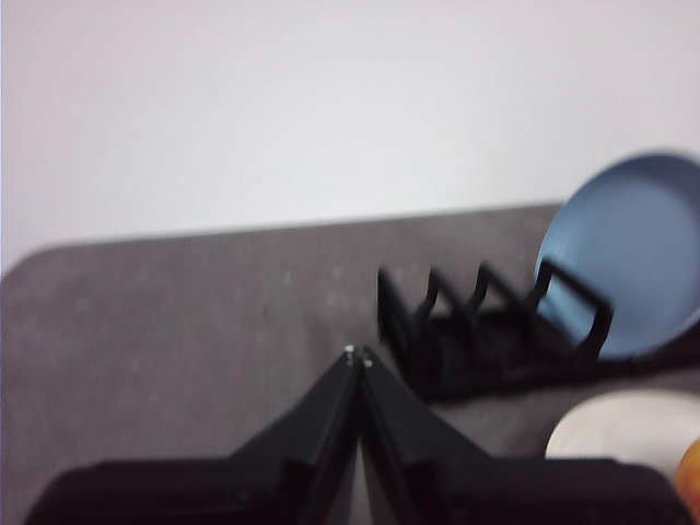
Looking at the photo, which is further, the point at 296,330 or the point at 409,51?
the point at 409,51

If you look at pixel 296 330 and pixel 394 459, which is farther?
pixel 296 330

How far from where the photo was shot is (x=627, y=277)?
18.27 inches

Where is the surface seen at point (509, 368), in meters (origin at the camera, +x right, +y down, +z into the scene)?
(0.129, 0.090, 0.425)

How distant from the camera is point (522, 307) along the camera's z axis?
419mm

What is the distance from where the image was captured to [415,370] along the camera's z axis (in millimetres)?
396

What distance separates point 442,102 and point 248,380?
0.54 m

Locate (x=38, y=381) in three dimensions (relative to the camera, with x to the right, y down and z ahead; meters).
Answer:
(-0.290, 0.107, 0.454)

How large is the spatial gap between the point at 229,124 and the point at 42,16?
264 mm

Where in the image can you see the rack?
(481, 340)

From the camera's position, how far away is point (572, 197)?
51.9cm

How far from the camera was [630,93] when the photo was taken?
2.727ft

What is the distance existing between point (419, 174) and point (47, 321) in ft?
1.86

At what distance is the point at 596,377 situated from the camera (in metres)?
0.43

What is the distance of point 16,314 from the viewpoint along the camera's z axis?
56.1 centimetres

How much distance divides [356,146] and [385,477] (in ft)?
2.41

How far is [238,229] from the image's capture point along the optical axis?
2.608 ft

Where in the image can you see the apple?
[691,474]

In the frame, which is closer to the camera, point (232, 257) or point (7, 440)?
point (7, 440)
